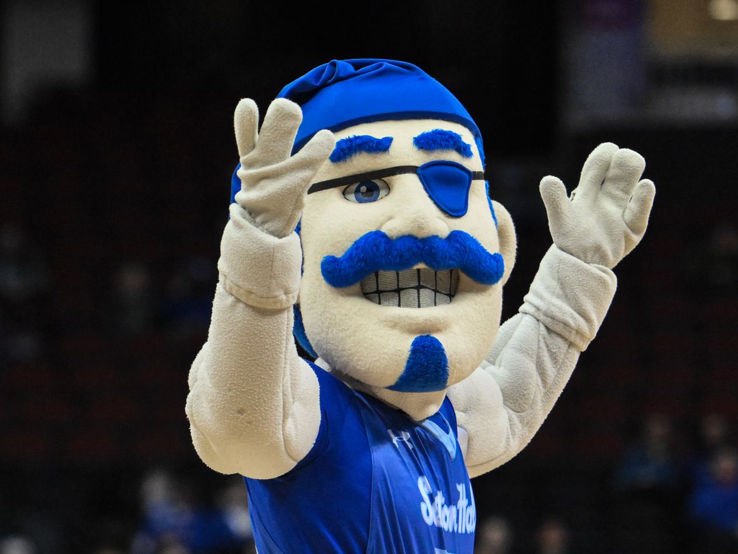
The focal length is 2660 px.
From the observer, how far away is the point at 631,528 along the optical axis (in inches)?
608

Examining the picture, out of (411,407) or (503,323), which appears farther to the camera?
(503,323)

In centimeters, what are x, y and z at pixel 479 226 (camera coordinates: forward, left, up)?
(482, -20, 9)

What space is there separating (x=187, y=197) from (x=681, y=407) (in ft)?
16.6

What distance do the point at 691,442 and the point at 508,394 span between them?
1126cm

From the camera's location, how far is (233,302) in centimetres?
412

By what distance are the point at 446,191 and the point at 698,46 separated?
16.7 meters

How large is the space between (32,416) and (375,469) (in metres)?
12.2

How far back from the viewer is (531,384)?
5561 mm

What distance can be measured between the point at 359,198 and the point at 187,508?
34.2 feet

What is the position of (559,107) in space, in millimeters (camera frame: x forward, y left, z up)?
(21101, -1514, 1345)

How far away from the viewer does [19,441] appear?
53.6 feet

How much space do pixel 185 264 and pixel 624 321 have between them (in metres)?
3.11

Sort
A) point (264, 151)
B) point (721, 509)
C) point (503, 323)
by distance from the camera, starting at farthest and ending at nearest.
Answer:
point (721, 509) > point (503, 323) > point (264, 151)

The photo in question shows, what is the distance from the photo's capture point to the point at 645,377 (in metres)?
17.8

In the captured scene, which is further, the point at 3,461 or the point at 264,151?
the point at 3,461

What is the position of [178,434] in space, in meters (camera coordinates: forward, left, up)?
(16.57, 1.19, -0.98)

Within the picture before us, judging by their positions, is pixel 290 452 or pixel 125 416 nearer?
pixel 290 452

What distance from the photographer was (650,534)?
15288mm

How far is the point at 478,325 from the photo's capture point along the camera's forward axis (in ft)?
15.6

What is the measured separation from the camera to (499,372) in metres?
5.61

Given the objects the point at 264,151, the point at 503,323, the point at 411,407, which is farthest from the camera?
the point at 503,323

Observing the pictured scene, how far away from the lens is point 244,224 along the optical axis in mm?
4013
